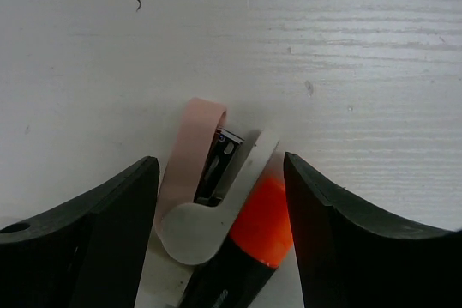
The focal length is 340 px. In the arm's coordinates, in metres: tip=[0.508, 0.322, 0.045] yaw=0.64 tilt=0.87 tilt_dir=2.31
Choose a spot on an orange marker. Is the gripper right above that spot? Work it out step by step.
Orange marker: pixel (225, 285)
Where the gripper would land: (221, 161)
Error right in the picture ≈ 0.001 m
Error up in the picture ≈ -0.056 m
Picture right, in the arm's axes = (cos(yaw), sin(yaw)) = (cos(0.64), sin(0.64)) = (0.802, 0.597)
Picture up, in the arm's axes = (-sin(yaw), cos(yaw)) = (-0.597, 0.802)
Move = error right × picture right + error up × picture up = 0.001 × (0.802, 0.597) + (-0.056) × (-0.597, 0.802) = (0.034, -0.044) m
Target = tip + move = (0.508, 0.322) + (0.034, -0.044) = (0.542, 0.278) m
Length of the move = √(0.034² + (-0.044)²) = 0.056 m
Lined up (within 0.02 m)? 0.056 ≥ 0.02, so no
